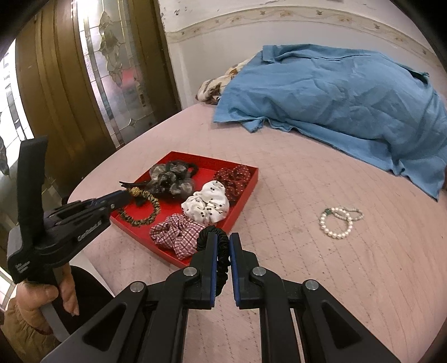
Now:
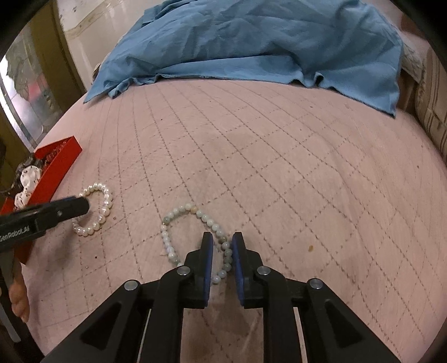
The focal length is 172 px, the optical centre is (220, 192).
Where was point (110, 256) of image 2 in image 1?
[333, 271]
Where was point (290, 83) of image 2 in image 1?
[386, 170]
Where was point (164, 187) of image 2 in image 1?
[352, 236]
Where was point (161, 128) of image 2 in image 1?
[333, 192]
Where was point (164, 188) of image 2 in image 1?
[352, 236]
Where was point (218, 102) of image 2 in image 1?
[357, 181]
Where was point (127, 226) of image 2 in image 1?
[339, 255]
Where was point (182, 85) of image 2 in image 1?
[321, 149]
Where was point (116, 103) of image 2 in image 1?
[258, 139]
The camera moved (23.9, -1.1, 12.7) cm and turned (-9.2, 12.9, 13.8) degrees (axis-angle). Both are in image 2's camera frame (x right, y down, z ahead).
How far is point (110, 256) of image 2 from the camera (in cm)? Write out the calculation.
Match in image 1: (333, 271)
Lens distortion: too large to triangulate
Depth ≈ 12.2 cm
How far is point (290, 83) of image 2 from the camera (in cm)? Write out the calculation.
Match in image 1: (386, 170)
Lens distortion: too large to triangulate
Depth ≈ 28.2 cm
